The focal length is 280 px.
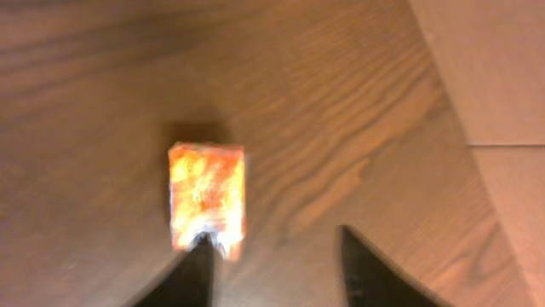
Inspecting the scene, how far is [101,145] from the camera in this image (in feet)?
0.661

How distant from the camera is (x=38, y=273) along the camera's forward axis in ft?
0.606

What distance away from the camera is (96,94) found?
20.1cm

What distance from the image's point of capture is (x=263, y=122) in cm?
25.1

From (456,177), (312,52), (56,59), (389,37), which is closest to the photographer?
(56,59)

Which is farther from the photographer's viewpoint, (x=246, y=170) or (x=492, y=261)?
(x=492, y=261)

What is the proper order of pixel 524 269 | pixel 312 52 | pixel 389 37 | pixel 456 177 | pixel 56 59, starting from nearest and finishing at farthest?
pixel 56 59 → pixel 312 52 → pixel 389 37 → pixel 456 177 → pixel 524 269

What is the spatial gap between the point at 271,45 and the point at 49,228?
22.6 centimetres

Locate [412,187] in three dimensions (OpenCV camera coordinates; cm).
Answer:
(16.7, 4.1, 32.2)

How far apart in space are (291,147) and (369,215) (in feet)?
0.385

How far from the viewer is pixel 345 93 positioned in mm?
288

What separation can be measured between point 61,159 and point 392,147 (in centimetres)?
31.0

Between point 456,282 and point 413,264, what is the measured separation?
8.2 centimetres

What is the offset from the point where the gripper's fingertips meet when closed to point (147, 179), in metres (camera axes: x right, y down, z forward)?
(-0.094, -0.014, 0.118)

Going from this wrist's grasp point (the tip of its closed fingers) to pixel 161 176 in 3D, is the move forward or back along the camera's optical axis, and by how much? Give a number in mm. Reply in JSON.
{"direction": "forward", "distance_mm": 122}

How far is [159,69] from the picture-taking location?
0.716 ft

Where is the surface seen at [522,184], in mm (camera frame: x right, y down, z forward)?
(321, 41, 348)

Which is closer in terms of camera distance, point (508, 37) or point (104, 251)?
point (104, 251)

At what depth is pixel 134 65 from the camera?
211 millimetres

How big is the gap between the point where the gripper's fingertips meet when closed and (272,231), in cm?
16.2

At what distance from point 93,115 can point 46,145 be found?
0.035m

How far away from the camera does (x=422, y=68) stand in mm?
336

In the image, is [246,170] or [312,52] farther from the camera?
[312,52]

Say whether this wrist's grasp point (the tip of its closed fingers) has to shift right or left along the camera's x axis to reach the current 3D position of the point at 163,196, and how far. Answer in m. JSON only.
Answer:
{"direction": "left", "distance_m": 0.083}

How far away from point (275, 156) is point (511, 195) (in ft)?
1.108

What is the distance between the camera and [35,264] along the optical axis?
0.184m

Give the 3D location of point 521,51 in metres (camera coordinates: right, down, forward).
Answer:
(0.263, -0.105, 0.287)
